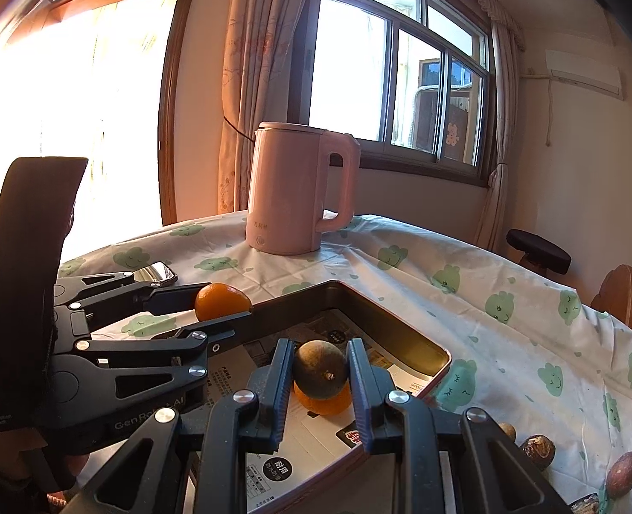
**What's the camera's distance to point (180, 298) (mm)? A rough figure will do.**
Roughly 159 millimeters from the viewpoint.

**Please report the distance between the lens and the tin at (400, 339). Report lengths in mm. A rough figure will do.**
The camera is 221 millimeters from the tin at (400, 339).

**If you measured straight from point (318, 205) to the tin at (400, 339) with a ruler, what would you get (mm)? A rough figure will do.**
About 270 millimeters, straight-line.

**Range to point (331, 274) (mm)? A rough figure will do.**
376 millimeters.

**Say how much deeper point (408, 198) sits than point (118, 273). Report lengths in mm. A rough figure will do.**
by 1371 millimeters

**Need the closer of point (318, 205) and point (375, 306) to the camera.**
Pretty sure it's point (375, 306).

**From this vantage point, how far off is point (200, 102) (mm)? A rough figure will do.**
I'd estimate 829 millimeters.

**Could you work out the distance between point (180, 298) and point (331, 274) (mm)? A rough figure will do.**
Around 245 millimeters.

